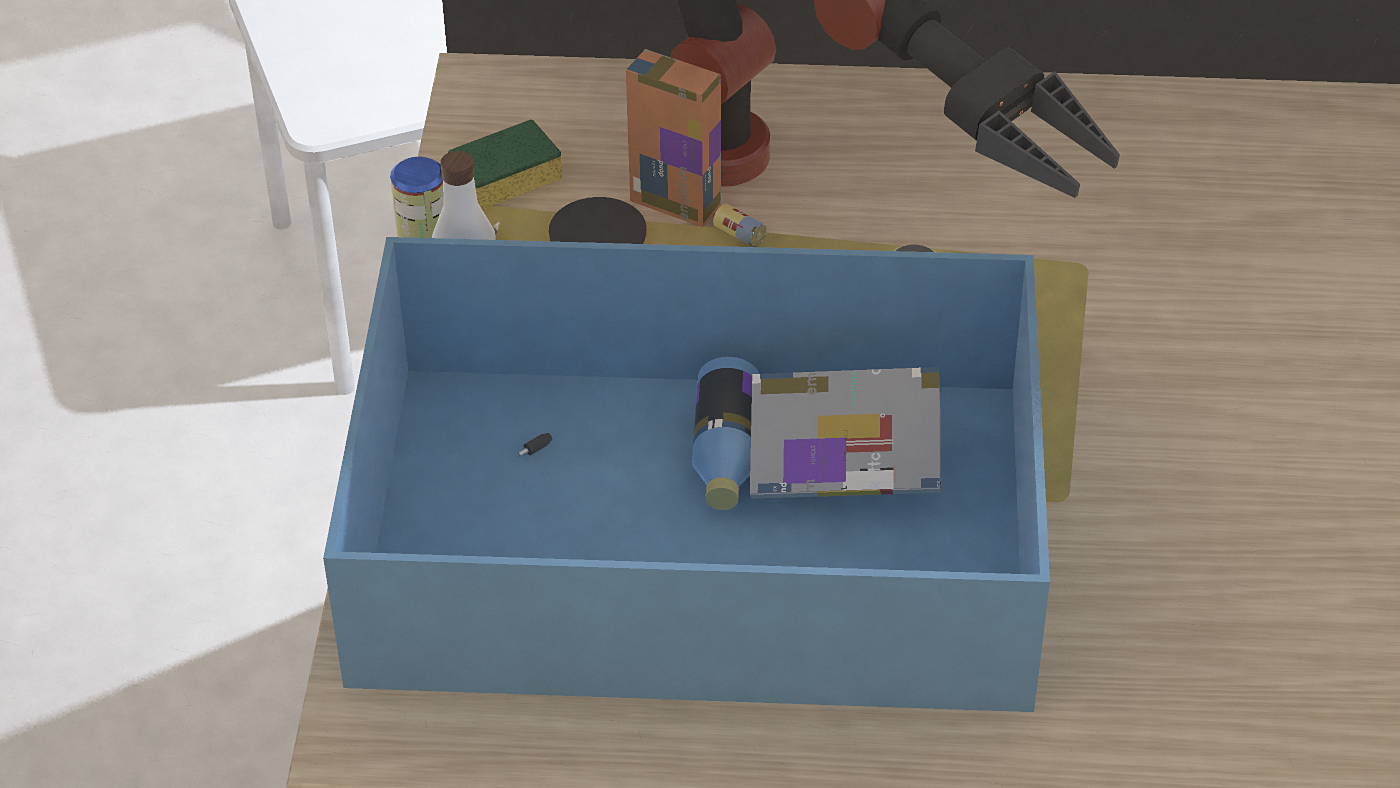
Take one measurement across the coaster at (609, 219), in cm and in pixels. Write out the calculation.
Actual span ≈ 9.6 cm
Edge pixels: (552, 218), (645, 221)
Apparent span = √((645 - 552)² + (221 - 218)²) = 93 px
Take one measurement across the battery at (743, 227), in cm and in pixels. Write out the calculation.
Actual span ≈ 5.7 cm
Edge pixels: (716, 212), (763, 238)
Apparent span = √((763 - 716)² + (238 - 212)²) = 54 px
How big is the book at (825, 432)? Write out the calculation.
Actual span ≈ 17.2 cm
Edge pixels: (751, 435), (939, 429)
Apparent span = √((939 - 751)² + (435 - 429)²) = 188 px
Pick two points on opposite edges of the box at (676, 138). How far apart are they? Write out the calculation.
Actual span ≈ 9.6 cm
Edge pixels: (628, 138), (720, 138)
Apparent span = 720 - 628 = 92 px
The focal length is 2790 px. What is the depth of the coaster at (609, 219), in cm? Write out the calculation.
Depth = focal length × actual span / apparent span = 2790 × 9.6 / 93 = 288.0 cm
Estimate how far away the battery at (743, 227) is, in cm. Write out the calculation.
Depth = focal length × actual span / apparent span = 2790 × 5.7 / 54 = 294.5 cm
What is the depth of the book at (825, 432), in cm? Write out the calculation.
Depth = focal length × actual span / apparent span = 2790 × 17.2 / 188 = 255.3 cm
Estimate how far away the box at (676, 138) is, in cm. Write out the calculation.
Depth = focal length × actual span / apparent span = 2790 × 9.6 / 92 = 291.1 cm
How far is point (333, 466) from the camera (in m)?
3.888
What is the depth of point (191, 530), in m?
3.805
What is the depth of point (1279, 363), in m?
2.707
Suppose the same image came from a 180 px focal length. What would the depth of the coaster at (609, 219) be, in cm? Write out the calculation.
Depth = focal length × actual span / apparent span = 180 × 9.6 / 93 = 18.6 cm
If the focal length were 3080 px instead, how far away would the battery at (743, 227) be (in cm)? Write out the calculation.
Depth = focal length × actual span / apparent span = 3080 × 5.7 / 54 = 325.1 cm
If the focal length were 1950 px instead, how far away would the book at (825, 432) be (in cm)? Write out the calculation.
Depth = focal length × actual span / apparent span = 1950 × 17.2 / 188 = 178.4 cm
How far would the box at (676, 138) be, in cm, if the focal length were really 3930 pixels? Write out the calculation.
Depth = focal length × actual span / apparent span = 3930 × 9.6 / 92 = 410.1 cm
